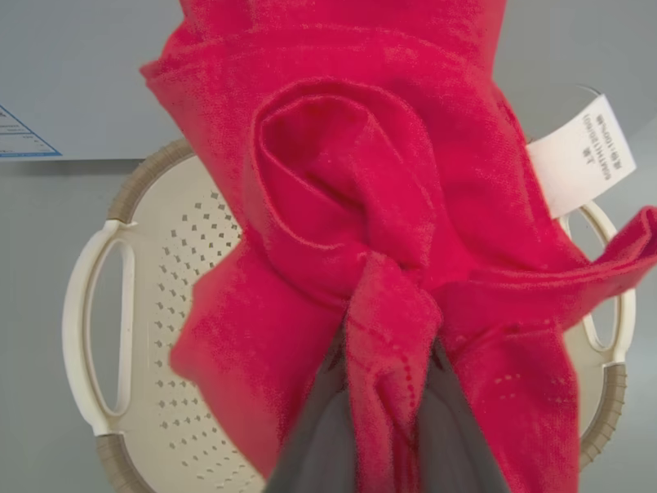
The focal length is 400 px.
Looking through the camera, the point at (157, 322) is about 10.9 in away.
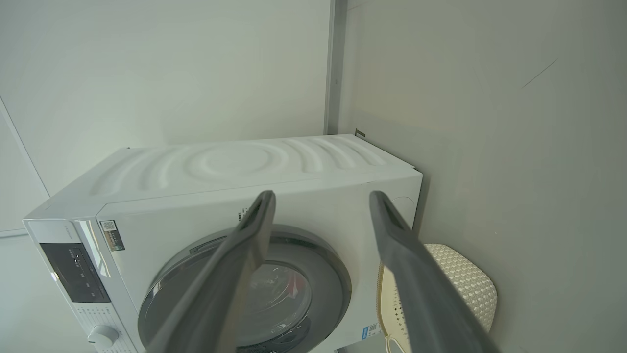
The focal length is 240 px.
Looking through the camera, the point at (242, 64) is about 27.7 in away.
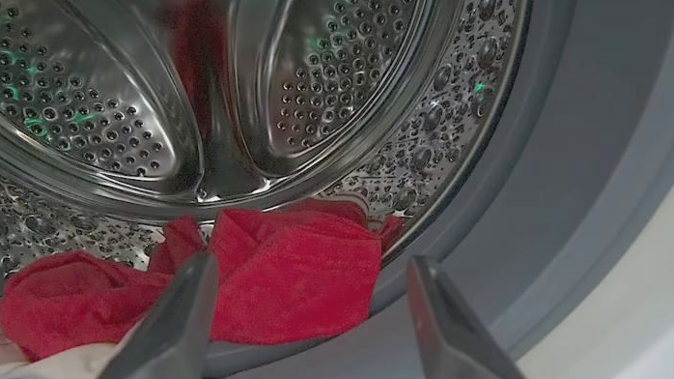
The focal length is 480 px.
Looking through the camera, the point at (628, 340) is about 6.3 in away.
